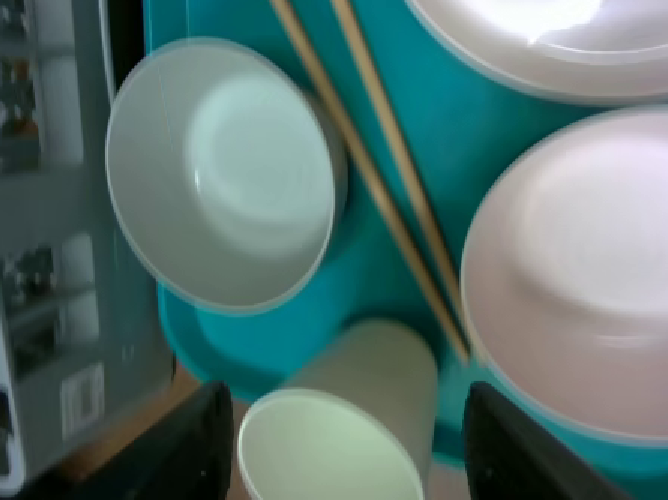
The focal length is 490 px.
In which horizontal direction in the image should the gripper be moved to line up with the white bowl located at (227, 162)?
left

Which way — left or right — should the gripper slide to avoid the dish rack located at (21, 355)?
right

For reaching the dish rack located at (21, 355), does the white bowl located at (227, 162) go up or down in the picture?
down

